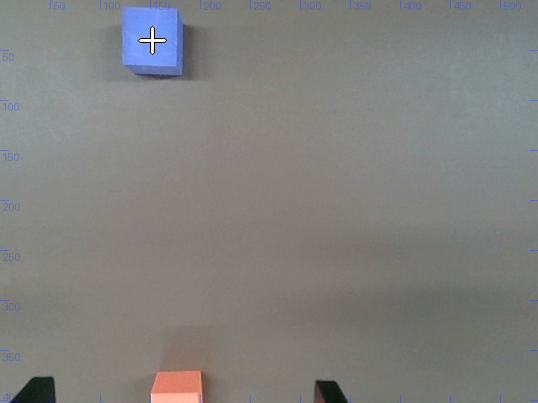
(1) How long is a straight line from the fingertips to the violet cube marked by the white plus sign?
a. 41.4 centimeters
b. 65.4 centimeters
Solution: a
